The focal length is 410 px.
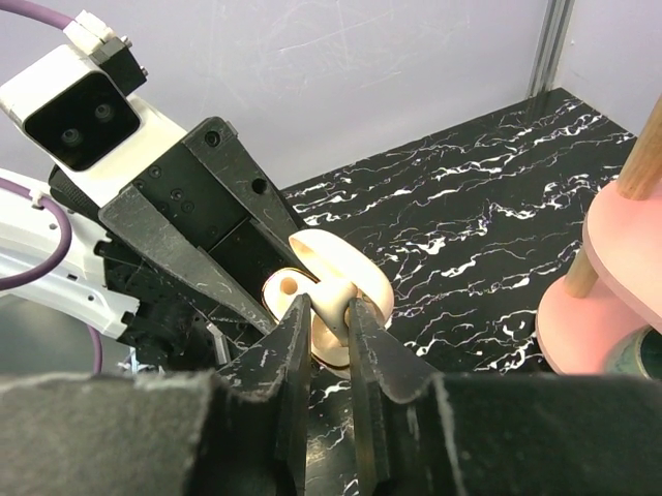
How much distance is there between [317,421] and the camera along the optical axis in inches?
18.67

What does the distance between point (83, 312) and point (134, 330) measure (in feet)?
0.172

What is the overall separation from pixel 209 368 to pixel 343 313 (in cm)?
43.5

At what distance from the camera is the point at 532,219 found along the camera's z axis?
0.606 meters

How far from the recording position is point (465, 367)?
486 millimetres

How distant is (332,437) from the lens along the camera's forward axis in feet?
1.513

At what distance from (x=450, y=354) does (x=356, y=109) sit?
0.453 m

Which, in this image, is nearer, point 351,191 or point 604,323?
point 604,323

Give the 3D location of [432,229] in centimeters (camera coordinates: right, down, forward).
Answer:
(15.0, -3.4, 62.3)

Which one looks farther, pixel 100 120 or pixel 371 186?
pixel 371 186

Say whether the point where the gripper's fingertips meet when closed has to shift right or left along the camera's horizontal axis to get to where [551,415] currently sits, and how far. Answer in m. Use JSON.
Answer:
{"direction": "right", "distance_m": 0.019}

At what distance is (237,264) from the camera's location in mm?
222

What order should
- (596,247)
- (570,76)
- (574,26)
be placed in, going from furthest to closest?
(570,76)
(574,26)
(596,247)

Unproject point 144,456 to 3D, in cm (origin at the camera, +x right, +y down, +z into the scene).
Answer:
(-1.4, 1.5, 3.0)

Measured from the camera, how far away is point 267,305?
16.8 cm

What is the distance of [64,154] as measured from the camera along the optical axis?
0.184 m

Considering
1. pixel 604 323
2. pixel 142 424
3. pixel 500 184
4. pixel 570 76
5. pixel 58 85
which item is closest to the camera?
pixel 142 424

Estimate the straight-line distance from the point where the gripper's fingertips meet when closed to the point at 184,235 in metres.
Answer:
0.100

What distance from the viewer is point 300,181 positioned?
0.756 metres

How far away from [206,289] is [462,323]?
1.358 feet

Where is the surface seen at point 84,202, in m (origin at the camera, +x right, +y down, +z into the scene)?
(-0.154, -0.031, 0.247)

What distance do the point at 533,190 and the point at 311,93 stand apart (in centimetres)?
39.1

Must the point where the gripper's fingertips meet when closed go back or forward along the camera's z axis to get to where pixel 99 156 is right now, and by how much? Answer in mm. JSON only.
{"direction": "forward", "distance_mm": 48}

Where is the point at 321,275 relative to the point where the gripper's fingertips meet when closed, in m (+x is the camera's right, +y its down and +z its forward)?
(-0.004, -0.010, 0.011)

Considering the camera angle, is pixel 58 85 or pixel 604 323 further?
pixel 604 323

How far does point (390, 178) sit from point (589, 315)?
0.372m

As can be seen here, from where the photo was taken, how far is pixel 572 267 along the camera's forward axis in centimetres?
47.1
